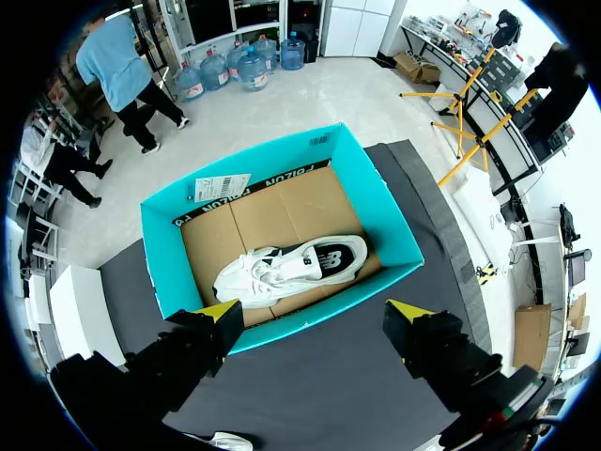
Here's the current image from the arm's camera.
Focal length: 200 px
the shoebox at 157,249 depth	10 in
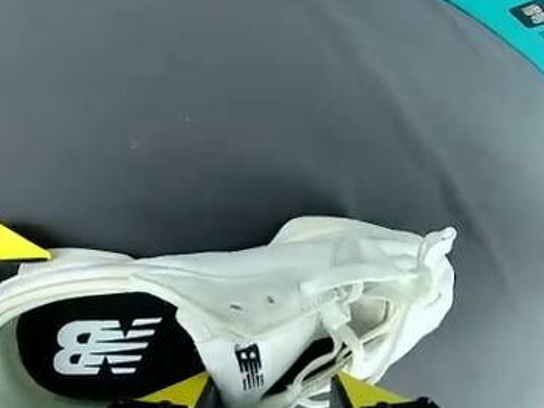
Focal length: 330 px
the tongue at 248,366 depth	4 in
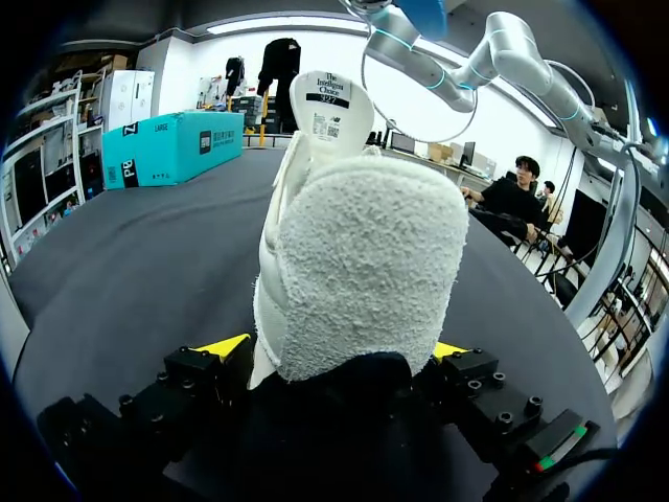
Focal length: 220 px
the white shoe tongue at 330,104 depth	5 in
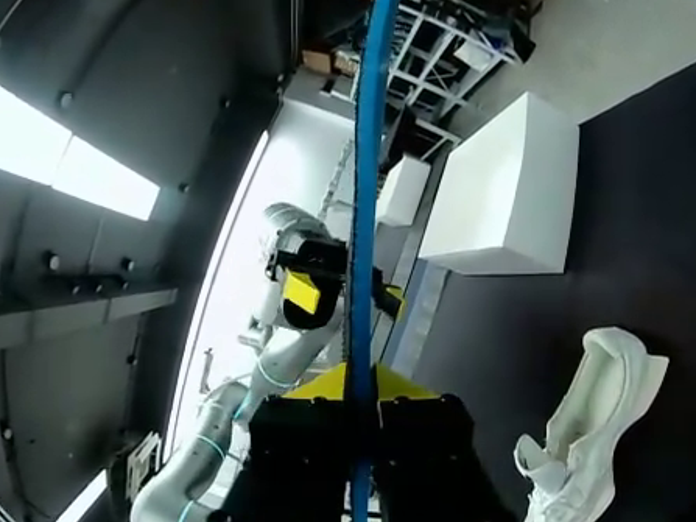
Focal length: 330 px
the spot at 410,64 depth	147 in
